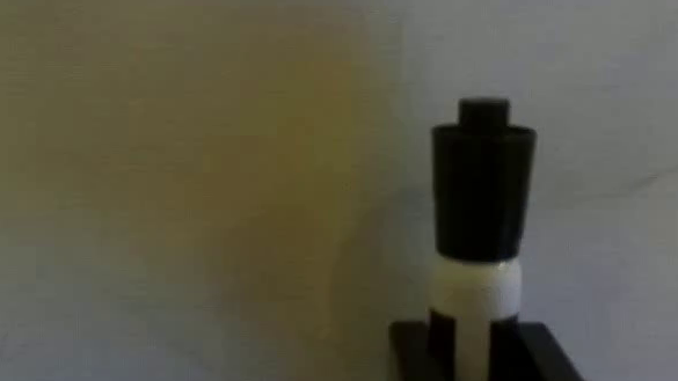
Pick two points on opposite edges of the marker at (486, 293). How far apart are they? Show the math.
True size ≈ 1.6 cm
Edges: (432, 292), (521, 294)
Size in pixels = √((521 - 432)² + (294 - 292)²) = 89 px
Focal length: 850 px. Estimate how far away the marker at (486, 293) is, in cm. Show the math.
Depth = focal length · true size / size in pixels = 850 · 1.6 / 89 = 15.3 cm
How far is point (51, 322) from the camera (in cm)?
17.4
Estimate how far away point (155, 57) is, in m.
0.162
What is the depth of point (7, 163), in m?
0.165
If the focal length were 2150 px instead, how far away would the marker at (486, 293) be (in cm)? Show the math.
Depth = focal length · true size / size in pixels = 2150 · 1.6 / 89 = 38.7 cm
